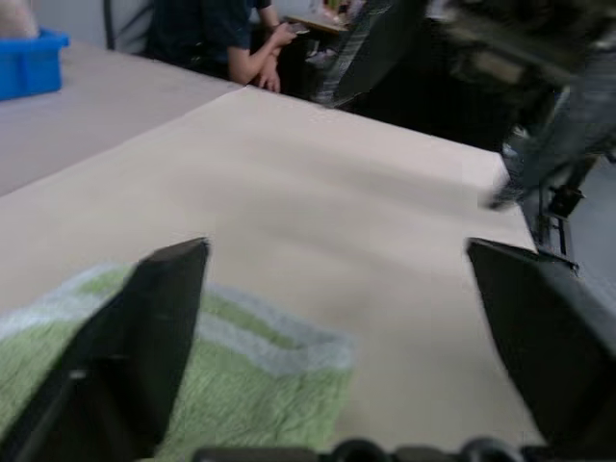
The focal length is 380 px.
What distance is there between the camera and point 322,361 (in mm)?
183

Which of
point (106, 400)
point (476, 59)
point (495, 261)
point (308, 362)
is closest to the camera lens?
point (106, 400)

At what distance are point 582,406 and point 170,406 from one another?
0.076m

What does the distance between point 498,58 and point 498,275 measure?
9.0cm

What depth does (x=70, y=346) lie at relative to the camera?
2.53 inches

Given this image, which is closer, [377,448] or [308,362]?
[377,448]

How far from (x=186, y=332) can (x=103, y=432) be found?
1.06 inches

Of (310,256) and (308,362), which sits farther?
(310,256)

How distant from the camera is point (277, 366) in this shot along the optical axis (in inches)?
7.07

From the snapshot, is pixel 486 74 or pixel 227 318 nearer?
pixel 486 74

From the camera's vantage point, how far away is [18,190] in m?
0.278

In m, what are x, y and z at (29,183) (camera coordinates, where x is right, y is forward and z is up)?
(-0.211, 0.287, 0.038)

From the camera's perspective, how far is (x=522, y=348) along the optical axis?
0.257 ft

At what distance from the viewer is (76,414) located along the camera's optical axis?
0.057 meters

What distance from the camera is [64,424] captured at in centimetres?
5.5

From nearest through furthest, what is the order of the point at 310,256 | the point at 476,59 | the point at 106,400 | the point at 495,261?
the point at 106,400 → the point at 495,261 → the point at 476,59 → the point at 310,256

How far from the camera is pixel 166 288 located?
0.076 metres

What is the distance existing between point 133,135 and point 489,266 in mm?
388

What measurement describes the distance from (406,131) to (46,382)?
56.2cm

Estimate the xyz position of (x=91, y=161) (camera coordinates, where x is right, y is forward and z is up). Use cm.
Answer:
(-18.8, 33.2, 6.3)

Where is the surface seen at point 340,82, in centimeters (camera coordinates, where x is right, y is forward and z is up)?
(1.0, 11.4, 4.5)

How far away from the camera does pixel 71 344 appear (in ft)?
0.213

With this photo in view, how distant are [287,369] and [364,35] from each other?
0.141 meters
